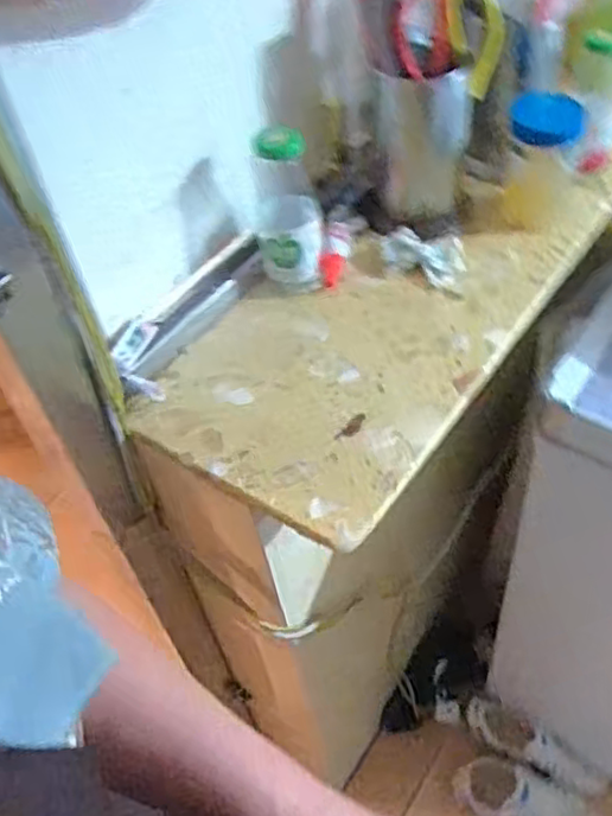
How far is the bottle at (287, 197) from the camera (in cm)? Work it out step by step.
Edges: (285, 126), (292, 288)
Actual span: about 15.5 cm
Apparent span = sqrt((292 - 285)^2 + (288 - 126)^2) = 162 px
Focal length: about 780 px
Depth = focal length * actual span / apparent span = 780 * 15.5 / 162 = 74.6 cm
